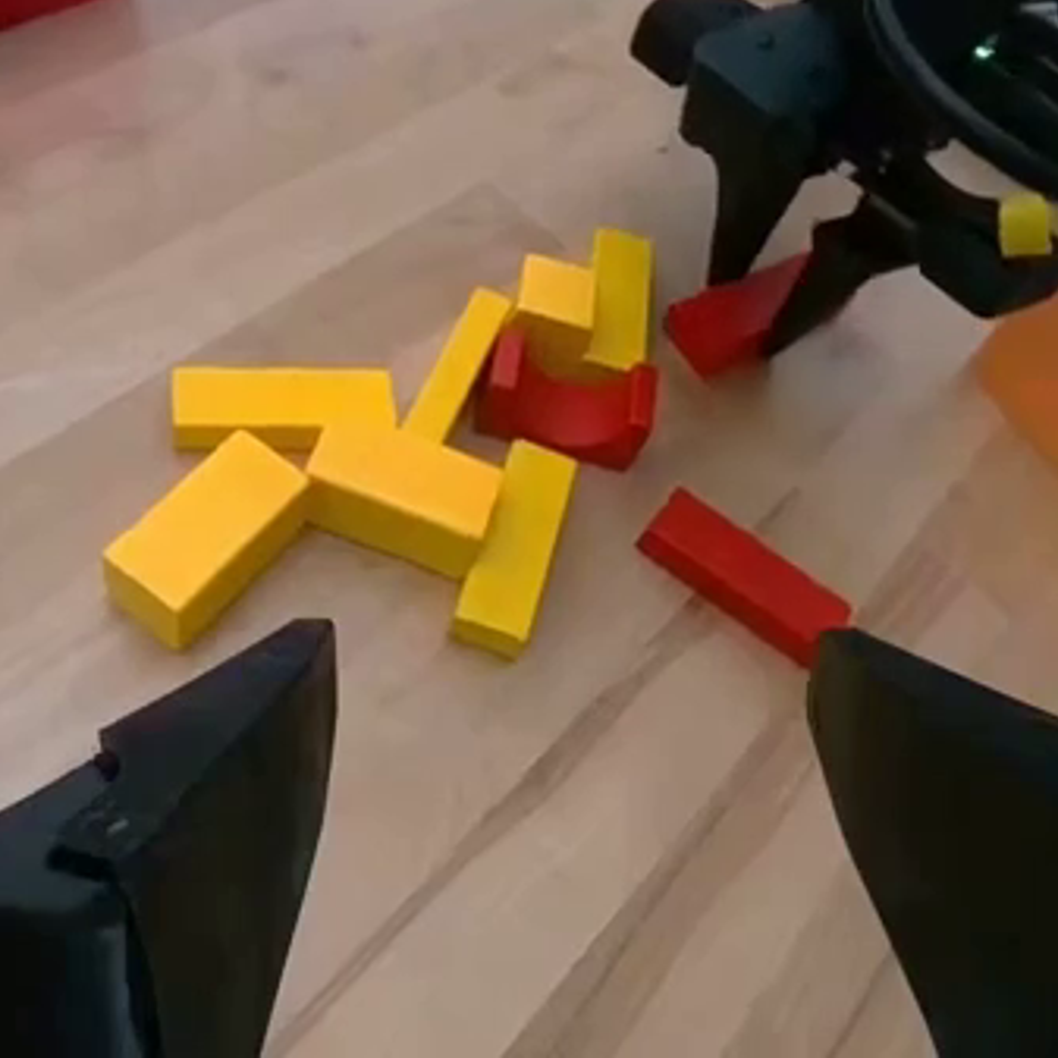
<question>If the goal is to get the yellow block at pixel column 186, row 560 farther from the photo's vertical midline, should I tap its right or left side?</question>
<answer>Right</answer>
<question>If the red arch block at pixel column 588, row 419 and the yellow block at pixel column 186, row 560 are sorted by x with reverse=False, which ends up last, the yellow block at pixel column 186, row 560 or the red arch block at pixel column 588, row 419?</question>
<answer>The red arch block</answer>
